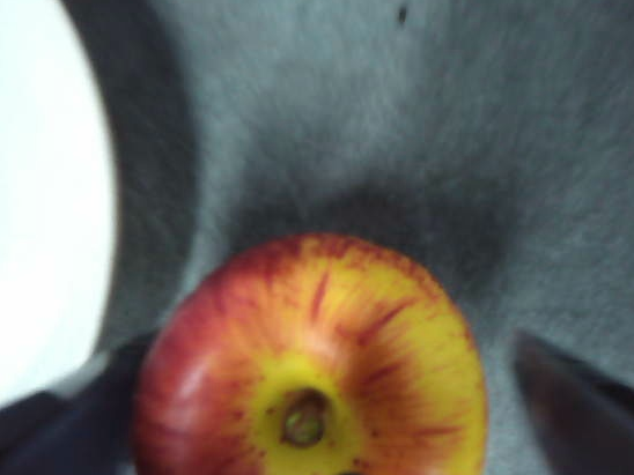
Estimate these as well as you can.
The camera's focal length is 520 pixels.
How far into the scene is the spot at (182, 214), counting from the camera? It's roughly 156 mm from the lens.
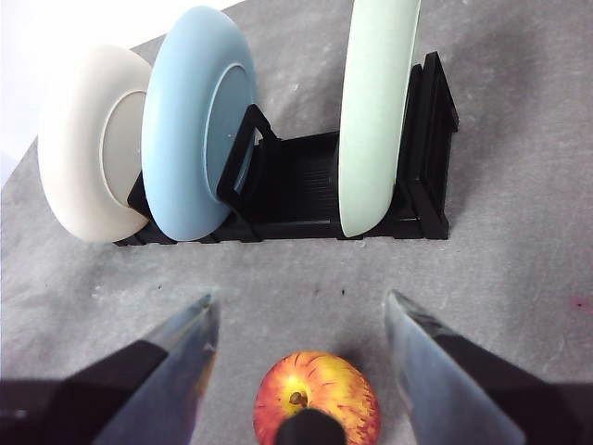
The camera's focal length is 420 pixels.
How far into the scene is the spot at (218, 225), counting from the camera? It's roughly 391 mm from the lens.
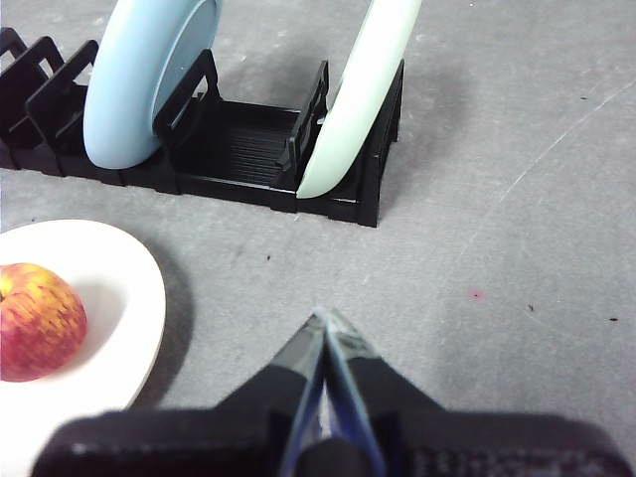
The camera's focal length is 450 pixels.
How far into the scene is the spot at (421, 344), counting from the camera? It's roughly 305 mm from the lens.
